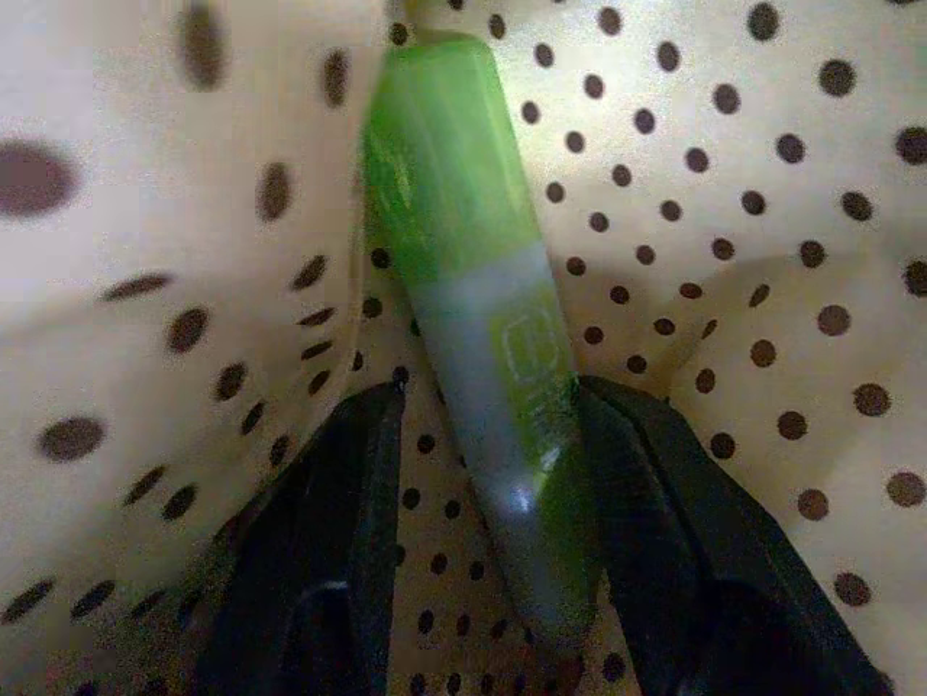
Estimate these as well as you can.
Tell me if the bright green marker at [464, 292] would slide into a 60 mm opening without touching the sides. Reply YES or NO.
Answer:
YES
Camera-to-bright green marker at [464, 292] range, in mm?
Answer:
90 mm
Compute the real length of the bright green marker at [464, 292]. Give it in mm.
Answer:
103 mm
